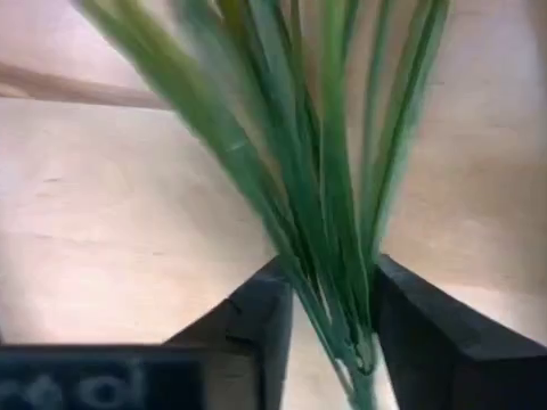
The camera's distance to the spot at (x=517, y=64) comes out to 3 inches.
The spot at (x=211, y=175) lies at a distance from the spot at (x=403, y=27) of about 2 inches.
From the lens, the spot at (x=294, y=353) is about 5 inches away.
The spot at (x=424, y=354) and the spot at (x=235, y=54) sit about 3 inches from each other.
